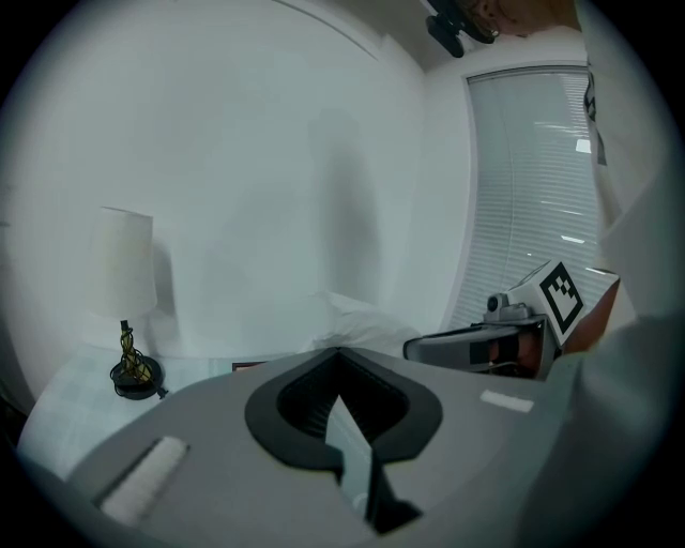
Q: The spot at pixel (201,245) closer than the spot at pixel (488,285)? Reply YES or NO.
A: YES
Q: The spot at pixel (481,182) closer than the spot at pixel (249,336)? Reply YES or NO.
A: NO
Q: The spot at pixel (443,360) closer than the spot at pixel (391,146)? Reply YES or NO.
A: YES
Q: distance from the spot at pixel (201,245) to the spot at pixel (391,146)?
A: 80.5 centimeters
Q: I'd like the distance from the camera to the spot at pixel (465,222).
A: 56.9 centimeters
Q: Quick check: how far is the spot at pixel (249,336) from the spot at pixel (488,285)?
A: 84.9 centimeters
